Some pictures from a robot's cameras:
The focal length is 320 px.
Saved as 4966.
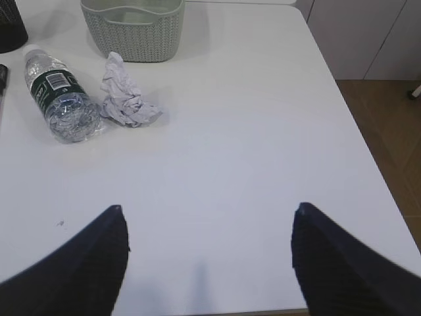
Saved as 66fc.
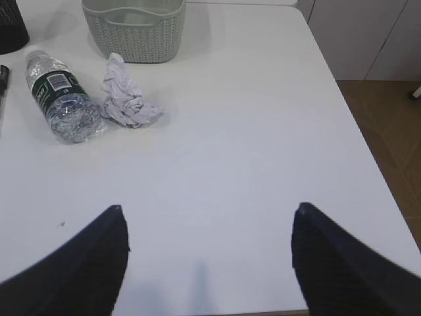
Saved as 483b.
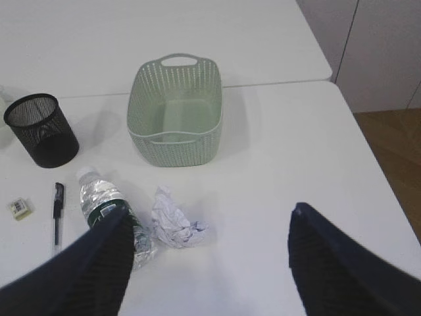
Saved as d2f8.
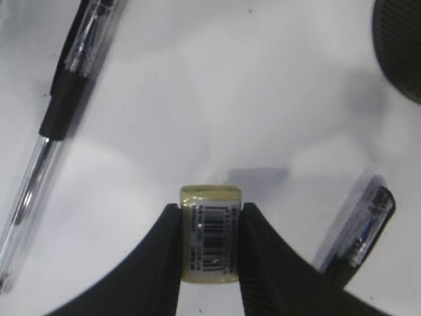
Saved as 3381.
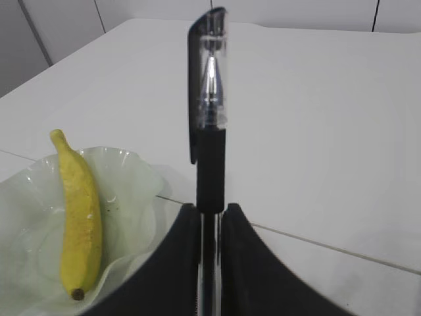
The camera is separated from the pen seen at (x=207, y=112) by 0.100 m.
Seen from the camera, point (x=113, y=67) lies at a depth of 0.758 m.
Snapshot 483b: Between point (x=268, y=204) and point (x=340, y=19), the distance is 0.969 m.
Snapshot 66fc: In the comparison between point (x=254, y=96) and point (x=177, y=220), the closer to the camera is point (x=177, y=220).
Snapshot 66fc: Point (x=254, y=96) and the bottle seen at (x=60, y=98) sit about 0.274 m from each other.
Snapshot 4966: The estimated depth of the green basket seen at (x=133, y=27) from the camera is 0.468 m.
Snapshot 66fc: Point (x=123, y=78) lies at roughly 0.401 m from the camera.
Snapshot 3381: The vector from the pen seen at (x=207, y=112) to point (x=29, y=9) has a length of 1.464 m.
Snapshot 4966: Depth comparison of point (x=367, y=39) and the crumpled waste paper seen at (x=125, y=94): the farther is point (x=367, y=39).
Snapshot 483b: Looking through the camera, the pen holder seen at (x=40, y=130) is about 0.502 m away.
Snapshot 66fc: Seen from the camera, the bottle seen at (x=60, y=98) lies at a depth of 0.387 m.
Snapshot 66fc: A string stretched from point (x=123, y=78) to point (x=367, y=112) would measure 1.371 m.
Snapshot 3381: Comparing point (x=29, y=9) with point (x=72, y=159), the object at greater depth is point (x=29, y=9).
